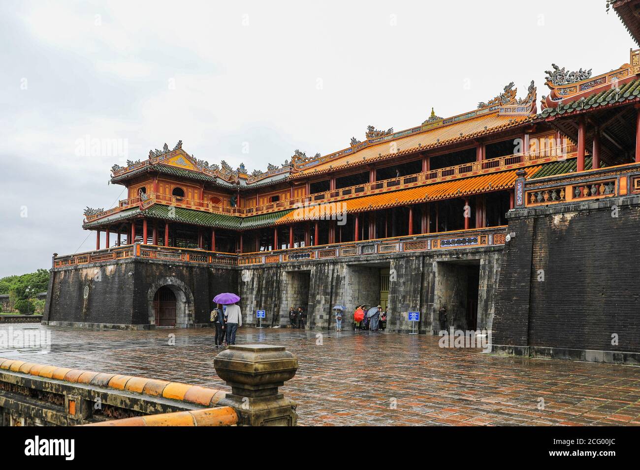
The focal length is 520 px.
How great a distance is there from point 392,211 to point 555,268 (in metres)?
16.6

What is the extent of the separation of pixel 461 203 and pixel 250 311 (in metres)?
14.3

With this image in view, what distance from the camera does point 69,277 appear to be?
3419 centimetres

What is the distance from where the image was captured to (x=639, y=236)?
11352 millimetres

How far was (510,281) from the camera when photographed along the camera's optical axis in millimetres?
13234

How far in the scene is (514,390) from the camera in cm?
786

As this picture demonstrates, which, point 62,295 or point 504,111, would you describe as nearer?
point 504,111

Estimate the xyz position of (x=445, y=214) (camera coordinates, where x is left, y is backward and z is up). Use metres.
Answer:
(-6.56, -27.14, 1.07)

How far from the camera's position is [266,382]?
14.8 feet

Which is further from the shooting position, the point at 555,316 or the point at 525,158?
the point at 525,158

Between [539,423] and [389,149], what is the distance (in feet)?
85.9

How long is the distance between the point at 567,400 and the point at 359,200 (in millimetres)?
22858

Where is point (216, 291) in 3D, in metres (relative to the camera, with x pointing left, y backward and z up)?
(6.44, -32.38, -3.52)

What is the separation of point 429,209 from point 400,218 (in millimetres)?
2646

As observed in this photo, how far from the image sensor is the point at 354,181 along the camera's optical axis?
1277 inches

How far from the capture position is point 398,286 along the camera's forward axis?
23.8 metres

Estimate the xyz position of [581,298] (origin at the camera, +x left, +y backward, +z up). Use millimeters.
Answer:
(-6003, -11898, -1451)

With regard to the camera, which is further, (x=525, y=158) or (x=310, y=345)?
(x=525, y=158)

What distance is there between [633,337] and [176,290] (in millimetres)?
25116

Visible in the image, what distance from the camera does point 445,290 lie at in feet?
75.0

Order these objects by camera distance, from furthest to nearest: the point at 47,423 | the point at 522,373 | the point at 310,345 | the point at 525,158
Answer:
the point at 525,158, the point at 310,345, the point at 522,373, the point at 47,423

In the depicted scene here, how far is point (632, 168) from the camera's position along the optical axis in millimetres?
11703

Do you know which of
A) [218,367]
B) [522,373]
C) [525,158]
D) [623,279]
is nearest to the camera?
[218,367]
